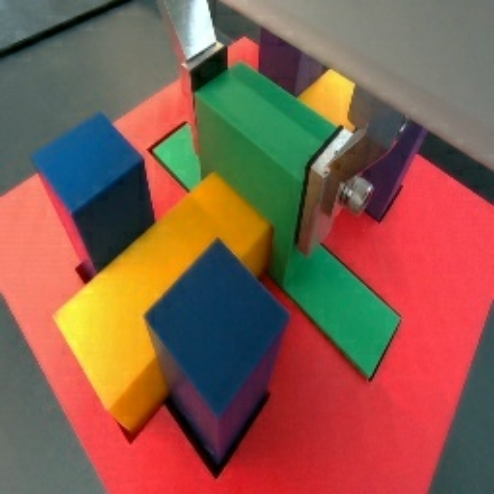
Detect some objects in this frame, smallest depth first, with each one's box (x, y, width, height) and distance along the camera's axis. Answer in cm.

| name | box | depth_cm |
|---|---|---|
| blue block | [147, 241, 142, 222] | 8.4 |
| blue block | [33, 114, 121, 156] | 10.8 |
| yellow block | [54, 174, 218, 258] | 11.1 |
| red board | [0, 83, 494, 411] | 12.6 |
| purple block | [363, 122, 63, 100] | 16.2 |
| purple block | [259, 29, 67, 67] | 17.8 |
| yellow block | [299, 69, 56, 62] | 18.6 |

